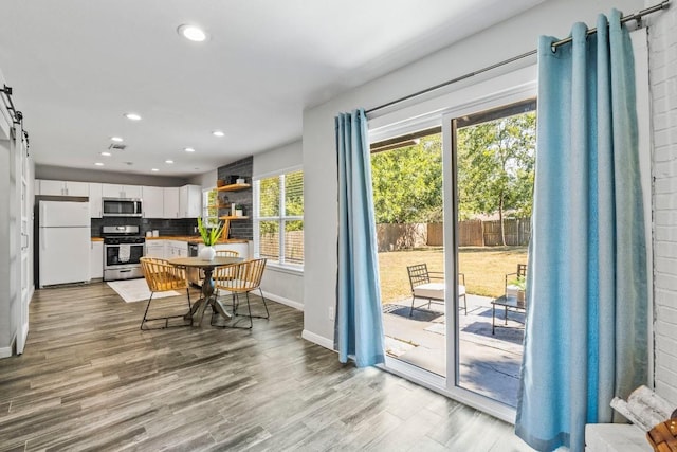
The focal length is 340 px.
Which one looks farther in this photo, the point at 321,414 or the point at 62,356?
the point at 62,356

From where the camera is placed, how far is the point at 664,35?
4.59 ft

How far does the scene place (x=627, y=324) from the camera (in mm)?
1438

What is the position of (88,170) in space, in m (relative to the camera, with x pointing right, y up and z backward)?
(-5.24, 1.15, -7.04)

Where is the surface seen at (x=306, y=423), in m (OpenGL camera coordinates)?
(-0.20, -1.21, -2.05)

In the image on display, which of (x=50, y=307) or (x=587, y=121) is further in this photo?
(x=50, y=307)

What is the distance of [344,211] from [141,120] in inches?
103

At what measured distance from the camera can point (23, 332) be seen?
3361mm

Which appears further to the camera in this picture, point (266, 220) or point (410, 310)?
point (266, 220)

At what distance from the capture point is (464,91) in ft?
7.11

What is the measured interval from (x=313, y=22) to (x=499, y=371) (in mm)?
2565

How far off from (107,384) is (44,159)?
17.3 feet

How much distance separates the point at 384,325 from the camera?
3023 millimetres

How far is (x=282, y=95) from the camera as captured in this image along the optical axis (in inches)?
122

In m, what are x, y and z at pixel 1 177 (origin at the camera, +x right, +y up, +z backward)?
(-3.03, 0.44, -3.03)

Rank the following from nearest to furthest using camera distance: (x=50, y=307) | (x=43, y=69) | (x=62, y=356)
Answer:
1. (x=43, y=69)
2. (x=62, y=356)
3. (x=50, y=307)

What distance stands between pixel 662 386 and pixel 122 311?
5.35 m

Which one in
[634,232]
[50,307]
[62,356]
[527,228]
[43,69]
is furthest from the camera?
[50,307]

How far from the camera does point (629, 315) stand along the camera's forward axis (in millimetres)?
1434

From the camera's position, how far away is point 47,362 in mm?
2922

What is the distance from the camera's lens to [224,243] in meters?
5.70

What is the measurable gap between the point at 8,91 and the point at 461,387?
385 cm

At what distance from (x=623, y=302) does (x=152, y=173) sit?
8299 millimetres
